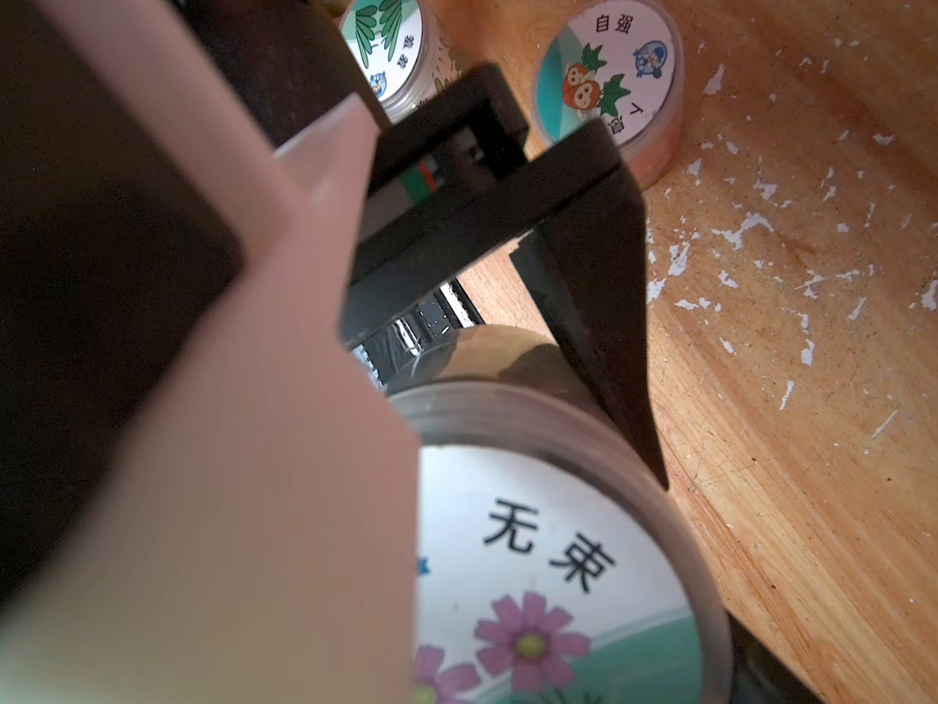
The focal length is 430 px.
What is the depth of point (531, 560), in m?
0.071
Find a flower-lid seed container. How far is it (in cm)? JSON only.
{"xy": [608, 75], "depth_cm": 23.8}
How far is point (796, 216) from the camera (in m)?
0.273
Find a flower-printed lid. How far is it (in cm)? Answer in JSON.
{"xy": [382, 22], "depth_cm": 30.2}
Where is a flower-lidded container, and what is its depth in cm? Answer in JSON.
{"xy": [408, 59], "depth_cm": 29.5}
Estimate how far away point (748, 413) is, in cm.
29.2
